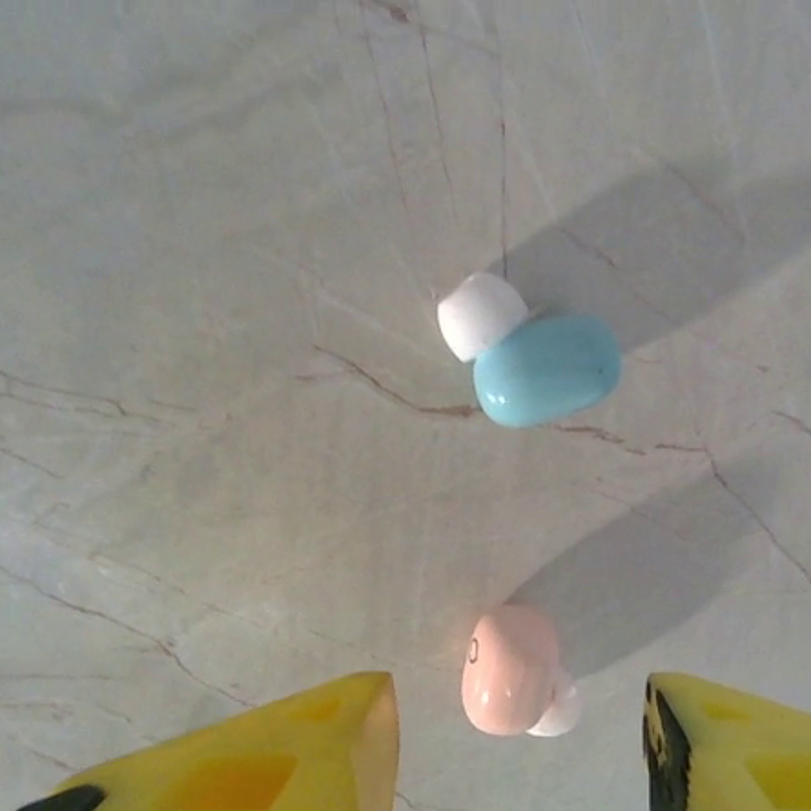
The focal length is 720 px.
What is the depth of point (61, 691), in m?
0.10
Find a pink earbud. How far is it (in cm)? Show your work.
Pixel: (514, 684)
Edge pixels: (520, 605), (520, 733)
Apparent size = 733 - 605 = 128 px
Actual size ≈ 2.1 cm
Depth = focal length * actual size / apparent size = 720 * 2.1 / 128 = 11.8 cm
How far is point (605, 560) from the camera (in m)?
0.13
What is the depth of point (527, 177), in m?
0.10
